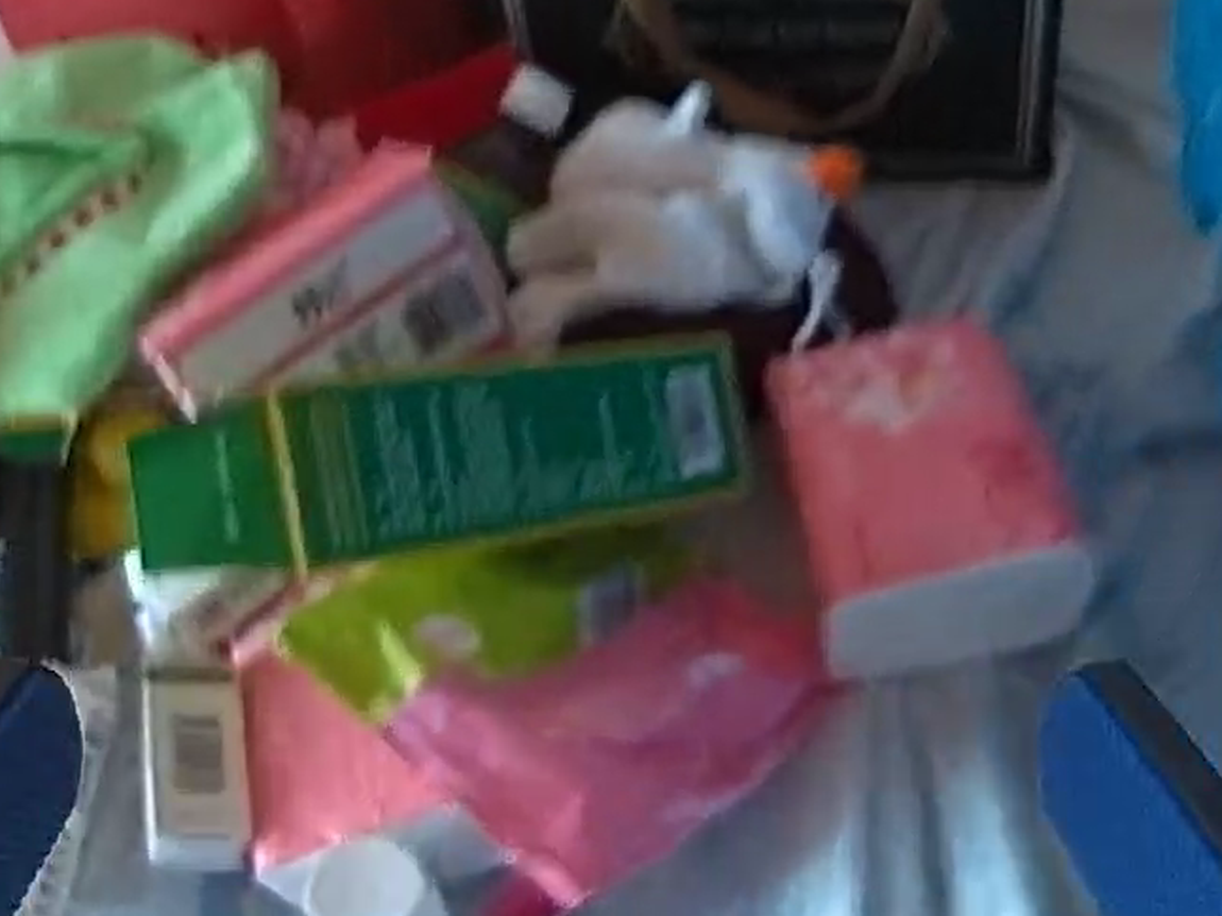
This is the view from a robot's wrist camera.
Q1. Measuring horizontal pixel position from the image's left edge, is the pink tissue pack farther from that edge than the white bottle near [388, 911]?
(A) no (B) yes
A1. (B)

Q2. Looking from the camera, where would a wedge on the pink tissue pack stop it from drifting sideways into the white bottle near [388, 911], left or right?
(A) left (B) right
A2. (A)

